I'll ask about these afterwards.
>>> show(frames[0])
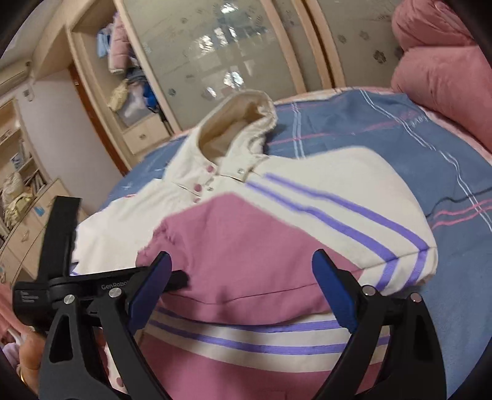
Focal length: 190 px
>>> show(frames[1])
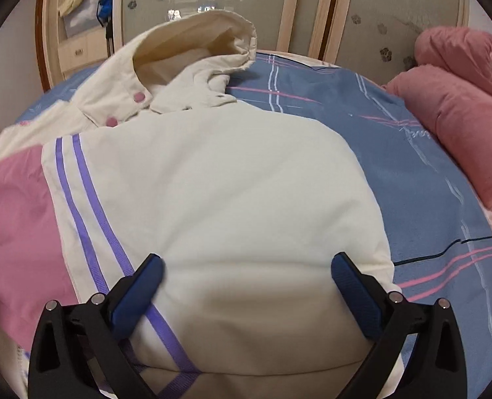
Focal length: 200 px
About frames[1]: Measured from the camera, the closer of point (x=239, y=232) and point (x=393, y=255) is point (x=239, y=232).
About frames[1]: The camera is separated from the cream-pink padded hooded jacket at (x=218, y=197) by 5 inches.
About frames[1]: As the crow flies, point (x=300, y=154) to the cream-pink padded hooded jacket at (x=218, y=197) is 3 inches.
